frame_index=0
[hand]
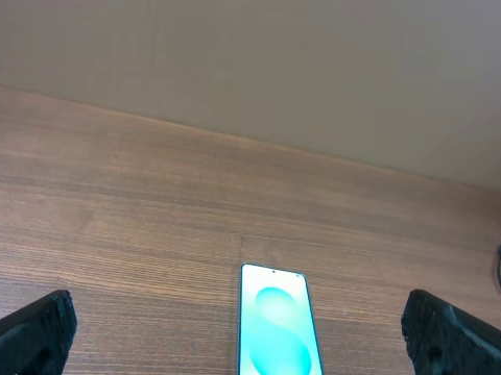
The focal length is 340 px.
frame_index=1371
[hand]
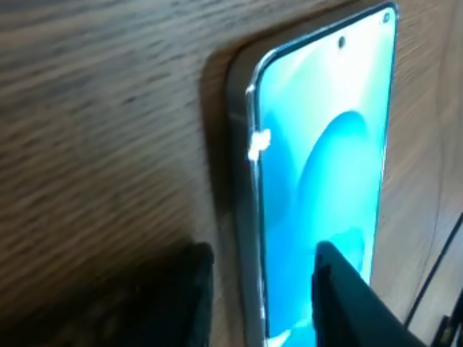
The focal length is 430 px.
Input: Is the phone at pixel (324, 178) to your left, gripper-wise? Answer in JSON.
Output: {"value": false}
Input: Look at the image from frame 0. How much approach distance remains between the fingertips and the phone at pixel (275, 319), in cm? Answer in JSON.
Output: {"value_cm": 14.7}
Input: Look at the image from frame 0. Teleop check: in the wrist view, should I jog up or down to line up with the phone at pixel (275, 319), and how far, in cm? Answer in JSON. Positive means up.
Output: {"up_cm": -16.3}
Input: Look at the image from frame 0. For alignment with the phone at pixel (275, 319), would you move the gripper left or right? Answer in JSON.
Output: {"value": "right"}
